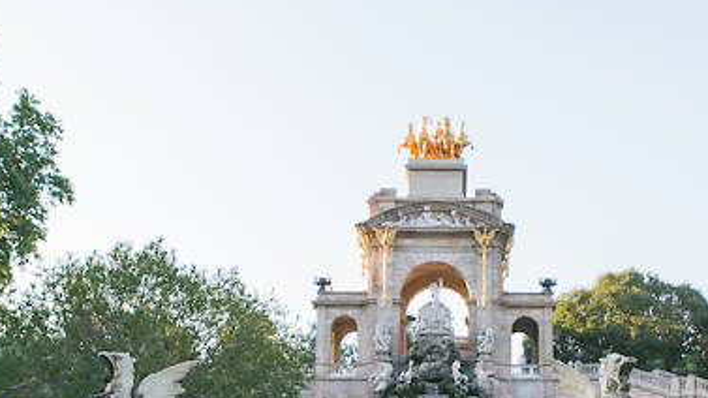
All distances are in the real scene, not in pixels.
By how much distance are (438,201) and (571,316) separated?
21117mm

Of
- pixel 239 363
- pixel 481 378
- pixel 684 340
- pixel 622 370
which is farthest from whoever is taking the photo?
pixel 684 340

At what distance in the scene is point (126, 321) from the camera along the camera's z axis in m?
26.3

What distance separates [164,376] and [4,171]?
640 inches

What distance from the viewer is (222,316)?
2714 cm

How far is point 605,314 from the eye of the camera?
5934 centimetres

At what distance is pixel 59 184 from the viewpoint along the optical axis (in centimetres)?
3529

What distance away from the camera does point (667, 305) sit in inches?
2330

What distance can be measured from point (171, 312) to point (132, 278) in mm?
1373

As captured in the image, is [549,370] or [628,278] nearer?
[549,370]

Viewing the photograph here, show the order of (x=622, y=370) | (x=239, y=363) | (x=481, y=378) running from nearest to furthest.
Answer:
(x=622, y=370)
(x=239, y=363)
(x=481, y=378)

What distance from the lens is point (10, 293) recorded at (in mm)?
31420

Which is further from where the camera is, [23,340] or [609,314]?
[609,314]

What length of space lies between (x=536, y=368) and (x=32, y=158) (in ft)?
70.5

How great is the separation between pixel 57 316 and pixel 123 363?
9.16 metres

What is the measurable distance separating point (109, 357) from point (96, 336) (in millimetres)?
8363

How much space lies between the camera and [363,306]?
43134 millimetres

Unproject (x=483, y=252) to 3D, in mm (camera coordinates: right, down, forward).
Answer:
(5777, 2385, 42586)

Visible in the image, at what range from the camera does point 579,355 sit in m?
57.8

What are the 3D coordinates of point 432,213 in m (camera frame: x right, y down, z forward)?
(3.57, 0.64, 43.33)

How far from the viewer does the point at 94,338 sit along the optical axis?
1049 inches

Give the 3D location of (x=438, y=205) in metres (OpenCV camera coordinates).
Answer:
(3.84, 0.30, 43.53)

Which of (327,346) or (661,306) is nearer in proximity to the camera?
(327,346)
